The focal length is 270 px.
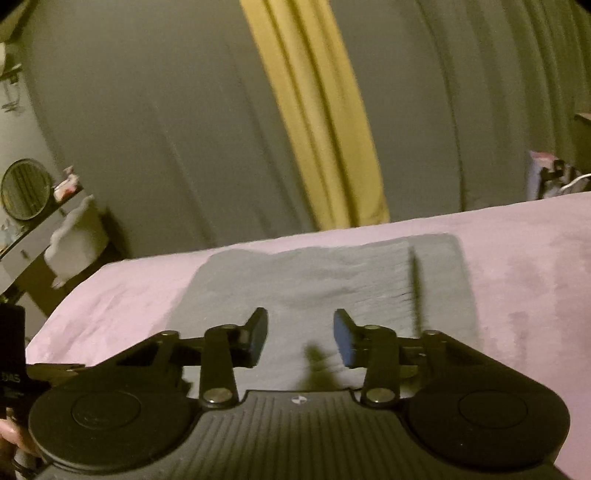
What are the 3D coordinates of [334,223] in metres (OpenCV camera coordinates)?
(0.154, -0.122, 1.173)

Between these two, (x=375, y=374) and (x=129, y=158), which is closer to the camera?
(x=375, y=374)

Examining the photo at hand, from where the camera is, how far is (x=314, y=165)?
1.063 m

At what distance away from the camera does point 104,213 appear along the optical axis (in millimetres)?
1425

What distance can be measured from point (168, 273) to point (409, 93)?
957 mm

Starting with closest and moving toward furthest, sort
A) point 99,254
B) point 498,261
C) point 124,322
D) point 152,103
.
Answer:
point 498,261 < point 124,322 < point 152,103 < point 99,254

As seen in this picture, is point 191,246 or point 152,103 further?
point 191,246

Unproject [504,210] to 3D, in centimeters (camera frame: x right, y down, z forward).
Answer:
(35.4, -7.2, 37.4)

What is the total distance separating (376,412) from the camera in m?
0.052

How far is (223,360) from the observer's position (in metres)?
0.076

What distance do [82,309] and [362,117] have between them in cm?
111.4

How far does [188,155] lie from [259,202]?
1.289 ft

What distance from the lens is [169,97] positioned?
95.9cm

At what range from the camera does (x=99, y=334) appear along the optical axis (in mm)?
453

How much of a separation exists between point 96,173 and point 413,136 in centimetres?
167.8

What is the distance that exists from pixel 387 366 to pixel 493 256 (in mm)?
342

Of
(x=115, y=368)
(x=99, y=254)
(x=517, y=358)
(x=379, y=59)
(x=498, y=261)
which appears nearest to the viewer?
(x=115, y=368)

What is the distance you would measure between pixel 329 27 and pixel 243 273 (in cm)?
91.5

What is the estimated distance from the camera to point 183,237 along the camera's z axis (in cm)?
139.2

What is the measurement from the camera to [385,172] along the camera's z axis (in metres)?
1.019

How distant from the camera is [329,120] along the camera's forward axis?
951 millimetres

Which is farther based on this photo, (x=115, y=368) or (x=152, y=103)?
(x=152, y=103)

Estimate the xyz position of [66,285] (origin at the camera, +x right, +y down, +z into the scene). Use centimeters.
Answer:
(-140.4, 20.4, 121.3)
